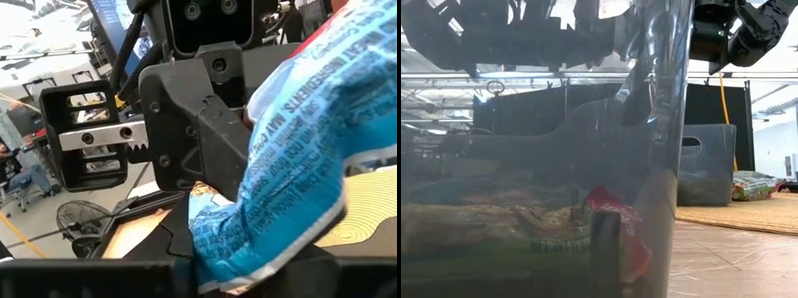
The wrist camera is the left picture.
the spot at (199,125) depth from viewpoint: 10.3 cm.
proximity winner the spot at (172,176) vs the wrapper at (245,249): The wrapper at (245,249).
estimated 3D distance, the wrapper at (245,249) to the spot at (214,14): 12.6 cm.
